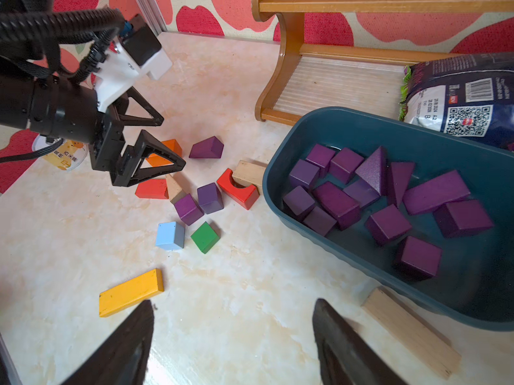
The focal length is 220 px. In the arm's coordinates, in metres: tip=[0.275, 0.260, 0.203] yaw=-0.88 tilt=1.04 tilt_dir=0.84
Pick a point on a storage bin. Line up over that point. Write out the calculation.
Storage bin: at (390, 135)
Going straight down, the gripper lands at: (274, 326)
Gap right in the picture ≈ 0.165 m
Gap up in the picture ≈ 0.185 m
Picture right, in the arm's axes = (cos(yaw), sin(yaw)) = (cos(-0.88), sin(-0.88)) = (0.637, -0.771)
Picture up, in the arm's axes = (-sin(yaw), cos(yaw)) = (0.771, 0.637)
Move = gap right × picture right + gap up × picture up = 0.165 × (0.637, -0.771) + 0.185 × (0.771, 0.637) = (0.248, -0.009) m
Target = tip + move = (0.275, 0.260) + (0.248, -0.009) = (0.523, 0.251) m
Length of the move = √(0.248² + (-0.009)²) = 0.248 m
Lined up before the move (within 0.02 m)? 0.248 ≥ 0.02, so no
